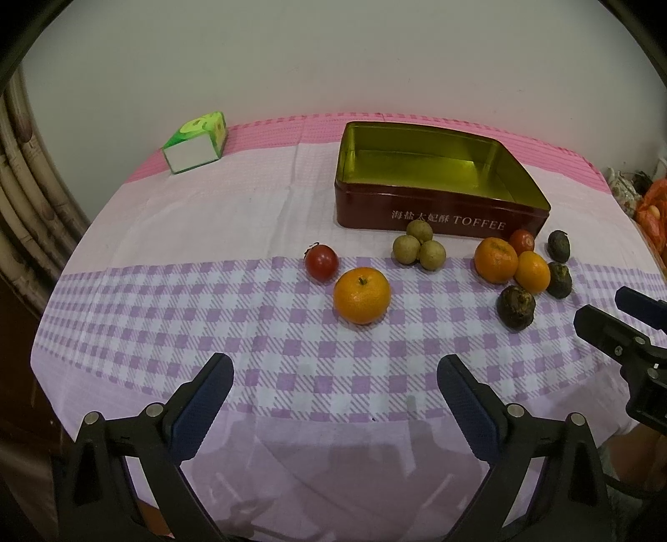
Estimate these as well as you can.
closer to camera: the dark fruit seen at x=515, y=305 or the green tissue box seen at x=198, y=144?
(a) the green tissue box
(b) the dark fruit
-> (b) the dark fruit
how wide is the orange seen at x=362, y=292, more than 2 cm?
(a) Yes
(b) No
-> (a) Yes
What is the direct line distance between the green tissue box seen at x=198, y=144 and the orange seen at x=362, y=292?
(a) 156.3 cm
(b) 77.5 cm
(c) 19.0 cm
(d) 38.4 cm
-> (d) 38.4 cm
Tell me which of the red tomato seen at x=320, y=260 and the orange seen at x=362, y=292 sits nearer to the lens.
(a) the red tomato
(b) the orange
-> (b) the orange
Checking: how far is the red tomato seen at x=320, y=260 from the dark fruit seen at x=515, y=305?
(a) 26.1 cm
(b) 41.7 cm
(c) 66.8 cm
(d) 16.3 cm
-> (d) 16.3 cm
